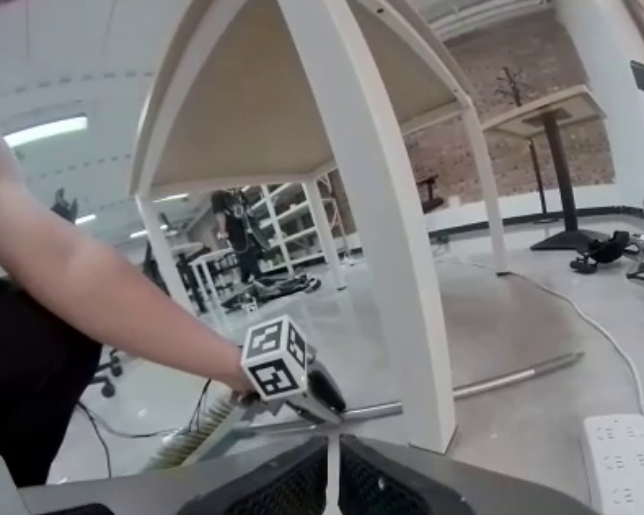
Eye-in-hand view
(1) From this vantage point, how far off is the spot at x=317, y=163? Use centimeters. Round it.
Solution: 133
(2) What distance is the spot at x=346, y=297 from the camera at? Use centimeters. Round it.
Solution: 127
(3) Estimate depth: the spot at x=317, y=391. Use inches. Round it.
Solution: 14
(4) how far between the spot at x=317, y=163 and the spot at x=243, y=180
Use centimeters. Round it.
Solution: 40
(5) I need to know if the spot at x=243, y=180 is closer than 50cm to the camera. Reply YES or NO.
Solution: NO
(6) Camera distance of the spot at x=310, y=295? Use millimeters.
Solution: 1612
